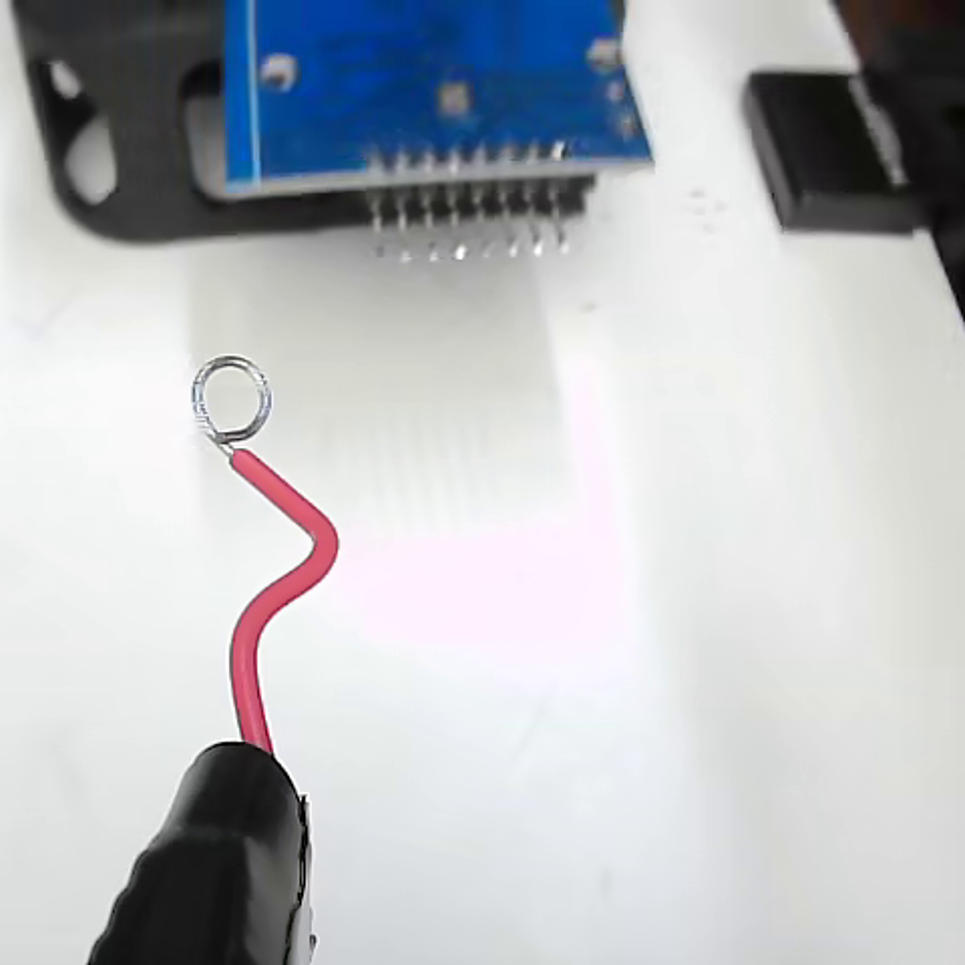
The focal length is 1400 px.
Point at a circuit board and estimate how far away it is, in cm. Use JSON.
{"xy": [354, 95], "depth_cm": 27.6}
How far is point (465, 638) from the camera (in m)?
0.305
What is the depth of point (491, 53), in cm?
28.3
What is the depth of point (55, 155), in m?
0.356
